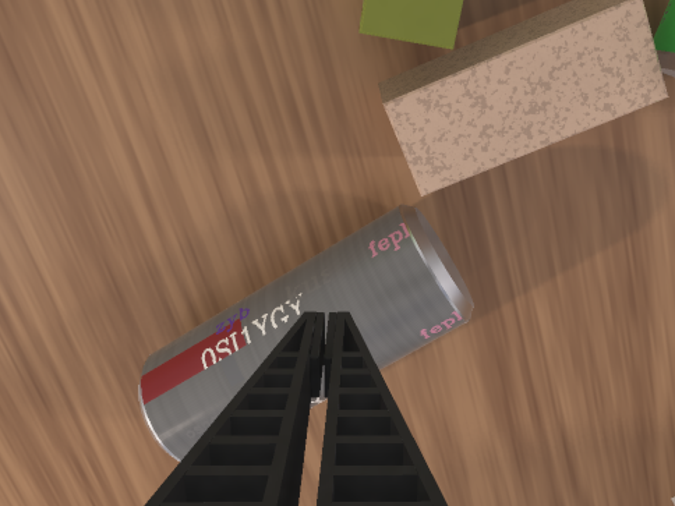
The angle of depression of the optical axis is 67 degrees.
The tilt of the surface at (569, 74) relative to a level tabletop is 0 degrees.
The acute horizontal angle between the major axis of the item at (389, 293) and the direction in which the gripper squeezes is 33 degrees.
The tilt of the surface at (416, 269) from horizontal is 26 degrees.
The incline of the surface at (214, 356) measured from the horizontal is 48 degrees.
